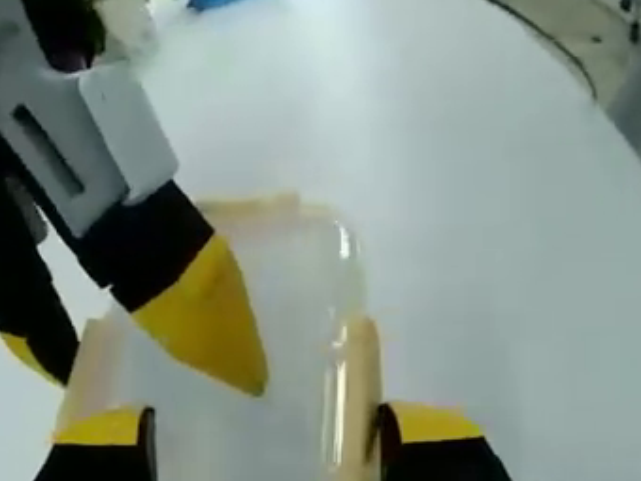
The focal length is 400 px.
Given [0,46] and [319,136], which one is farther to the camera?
[319,136]

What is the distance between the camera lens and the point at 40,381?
0.214 m

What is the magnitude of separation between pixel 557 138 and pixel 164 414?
315mm

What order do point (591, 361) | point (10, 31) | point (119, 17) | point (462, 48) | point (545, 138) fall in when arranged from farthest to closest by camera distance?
point (119, 17), point (462, 48), point (545, 138), point (591, 361), point (10, 31)

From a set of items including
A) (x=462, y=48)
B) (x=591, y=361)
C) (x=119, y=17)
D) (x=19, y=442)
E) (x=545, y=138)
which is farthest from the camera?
(x=119, y=17)

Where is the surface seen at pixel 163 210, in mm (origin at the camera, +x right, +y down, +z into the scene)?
(-38, -7, 92)

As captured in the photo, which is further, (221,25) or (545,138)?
(221,25)

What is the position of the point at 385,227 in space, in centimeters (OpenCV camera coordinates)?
(4.0, -0.8, 24.1)

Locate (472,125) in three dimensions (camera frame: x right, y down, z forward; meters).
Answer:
(0.117, -0.084, 0.280)

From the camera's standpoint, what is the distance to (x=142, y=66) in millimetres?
489

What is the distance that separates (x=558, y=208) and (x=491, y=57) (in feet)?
0.615

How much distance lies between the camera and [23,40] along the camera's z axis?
0.063 meters

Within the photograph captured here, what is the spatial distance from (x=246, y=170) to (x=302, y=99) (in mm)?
94

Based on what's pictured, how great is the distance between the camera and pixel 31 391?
210 millimetres

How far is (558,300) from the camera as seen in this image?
0.189 m

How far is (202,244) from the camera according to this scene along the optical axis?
3.93 inches

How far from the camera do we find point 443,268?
0.711ft

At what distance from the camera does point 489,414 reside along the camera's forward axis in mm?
165

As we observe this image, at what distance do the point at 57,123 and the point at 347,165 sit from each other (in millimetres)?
223

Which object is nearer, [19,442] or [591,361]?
[591,361]

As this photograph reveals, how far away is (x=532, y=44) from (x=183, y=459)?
45.4 cm

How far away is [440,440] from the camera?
8.5 cm

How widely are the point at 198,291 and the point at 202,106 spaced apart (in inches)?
12.83
